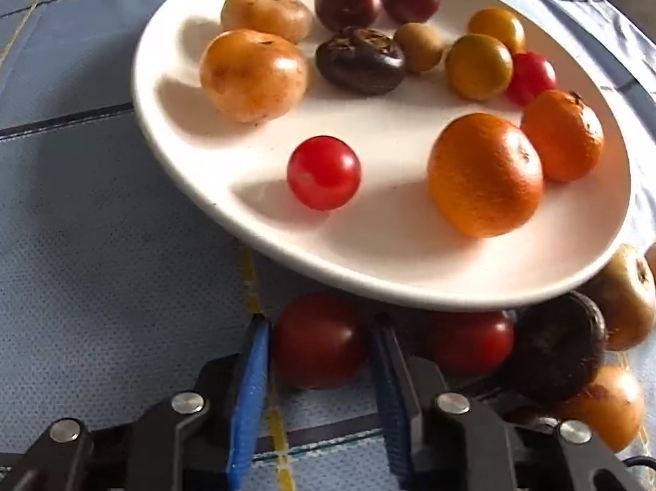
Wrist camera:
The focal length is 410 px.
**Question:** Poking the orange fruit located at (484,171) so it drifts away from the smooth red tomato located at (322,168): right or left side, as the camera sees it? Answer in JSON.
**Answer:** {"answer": "left"}

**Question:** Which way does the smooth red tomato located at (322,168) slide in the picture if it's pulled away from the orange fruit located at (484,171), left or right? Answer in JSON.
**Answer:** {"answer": "left"}

